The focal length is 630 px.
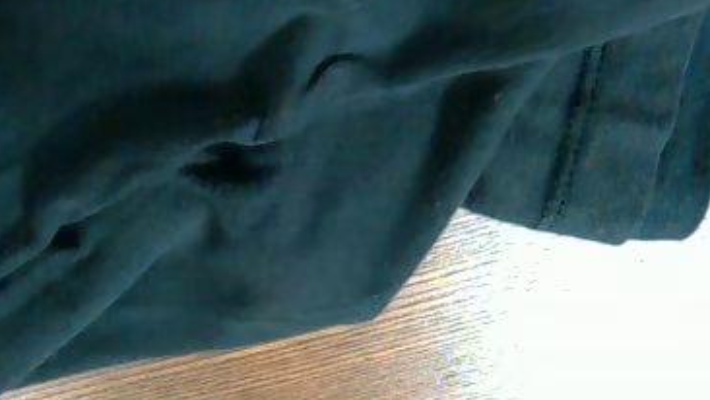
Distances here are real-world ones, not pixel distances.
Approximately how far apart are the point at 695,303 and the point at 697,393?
34 mm

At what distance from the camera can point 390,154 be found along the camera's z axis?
0.165 metres

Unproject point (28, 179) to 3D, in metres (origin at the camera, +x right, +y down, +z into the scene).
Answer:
(-0.084, -0.005, 0.155)

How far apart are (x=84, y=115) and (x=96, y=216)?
0.087 feet

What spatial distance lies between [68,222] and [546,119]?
0.126m

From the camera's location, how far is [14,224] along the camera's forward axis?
0.156m

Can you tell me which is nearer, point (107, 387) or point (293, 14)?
point (293, 14)

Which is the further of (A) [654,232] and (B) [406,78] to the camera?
(A) [654,232]

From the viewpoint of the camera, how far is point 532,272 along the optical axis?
0.613ft

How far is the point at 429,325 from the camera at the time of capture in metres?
0.189

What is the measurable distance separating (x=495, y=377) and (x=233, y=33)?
0.424 feet

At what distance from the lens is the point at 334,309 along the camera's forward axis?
177 mm

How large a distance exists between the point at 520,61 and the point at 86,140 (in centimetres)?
10.9

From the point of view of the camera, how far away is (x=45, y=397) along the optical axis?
18.3cm

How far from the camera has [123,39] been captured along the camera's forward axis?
0.488ft

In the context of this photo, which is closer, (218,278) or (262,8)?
(262,8)

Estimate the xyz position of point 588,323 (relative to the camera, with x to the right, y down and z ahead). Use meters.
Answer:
(0.070, 0.037, 0.196)

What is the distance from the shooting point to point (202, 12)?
0.148 metres

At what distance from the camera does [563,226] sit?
0.174 metres

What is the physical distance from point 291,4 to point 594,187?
91 millimetres

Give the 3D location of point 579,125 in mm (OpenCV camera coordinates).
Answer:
(57, -19, 166)
